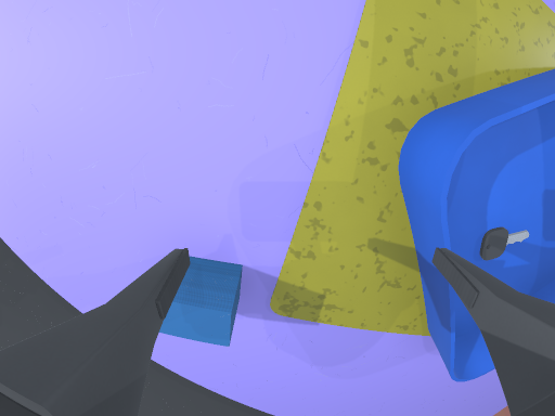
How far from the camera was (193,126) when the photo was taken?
0.465ft

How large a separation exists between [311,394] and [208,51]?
0.30 meters

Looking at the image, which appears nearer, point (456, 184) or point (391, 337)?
point (456, 184)

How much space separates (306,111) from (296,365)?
0.658ft

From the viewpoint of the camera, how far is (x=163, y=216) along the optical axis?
0.534ft

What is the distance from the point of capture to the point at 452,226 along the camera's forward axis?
15.5cm

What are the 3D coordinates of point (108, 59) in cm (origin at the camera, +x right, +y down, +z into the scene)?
(-9.8, -8.7, 12.6)

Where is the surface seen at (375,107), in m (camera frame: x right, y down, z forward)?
(0.051, -0.052, 0.133)

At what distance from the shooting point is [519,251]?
16.2 cm

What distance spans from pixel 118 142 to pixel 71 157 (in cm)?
4.3

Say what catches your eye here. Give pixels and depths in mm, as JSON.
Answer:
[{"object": "block", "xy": [205, 302], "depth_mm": 136}, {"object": "key", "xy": [499, 242], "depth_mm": 155}, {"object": "tray", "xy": [482, 203], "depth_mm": 148}]

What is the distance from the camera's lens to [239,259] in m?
0.17

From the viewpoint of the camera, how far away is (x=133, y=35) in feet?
0.40

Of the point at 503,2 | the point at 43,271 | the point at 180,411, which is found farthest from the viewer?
the point at 180,411

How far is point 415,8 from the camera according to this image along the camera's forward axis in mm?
110

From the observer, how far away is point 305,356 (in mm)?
209

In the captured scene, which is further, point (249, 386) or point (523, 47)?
point (249, 386)

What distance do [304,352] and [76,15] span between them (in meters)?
0.29
